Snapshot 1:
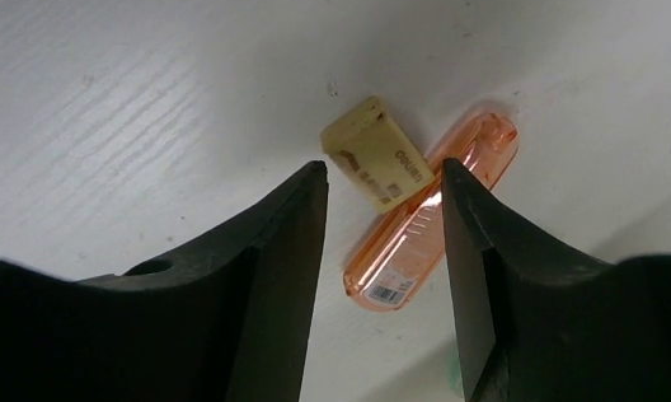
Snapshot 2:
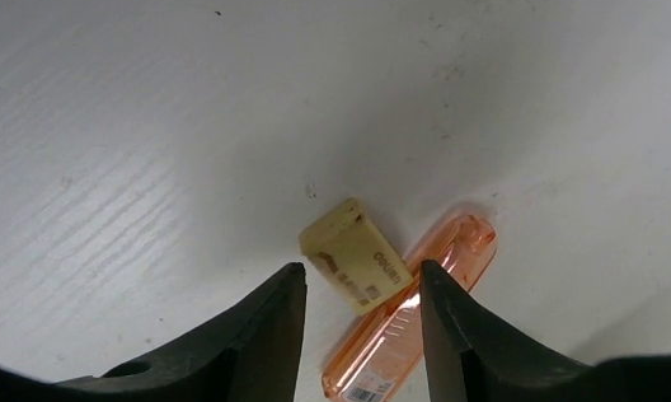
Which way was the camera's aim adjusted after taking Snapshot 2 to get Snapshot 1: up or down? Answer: down
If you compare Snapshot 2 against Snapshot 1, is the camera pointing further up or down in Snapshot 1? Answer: down
